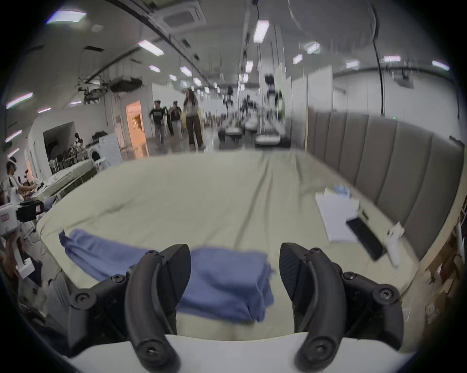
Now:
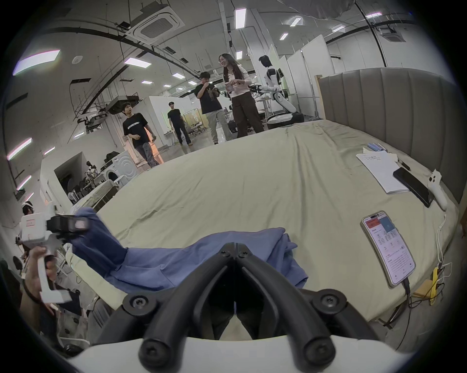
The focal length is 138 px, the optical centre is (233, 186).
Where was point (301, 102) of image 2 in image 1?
[294, 127]
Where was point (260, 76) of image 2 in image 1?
[262, 92]
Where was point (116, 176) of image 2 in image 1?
[99, 157]
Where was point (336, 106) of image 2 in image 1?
[318, 142]
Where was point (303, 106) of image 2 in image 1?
[294, 131]
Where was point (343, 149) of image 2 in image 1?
[305, 187]
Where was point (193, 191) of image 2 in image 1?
[158, 196]
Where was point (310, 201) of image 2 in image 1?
[248, 231]
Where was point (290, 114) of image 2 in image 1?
[279, 137]
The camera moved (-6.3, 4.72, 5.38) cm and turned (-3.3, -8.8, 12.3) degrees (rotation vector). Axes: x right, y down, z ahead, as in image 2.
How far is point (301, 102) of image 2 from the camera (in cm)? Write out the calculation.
In image 1: (294, 127)
Lens distortion: too large to triangulate
Estimated depth ≈ 316.4 cm
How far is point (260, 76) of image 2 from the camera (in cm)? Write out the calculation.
In image 1: (262, 92)
Lens distortion: too large to triangulate
Estimated depth ≈ 453.0 cm
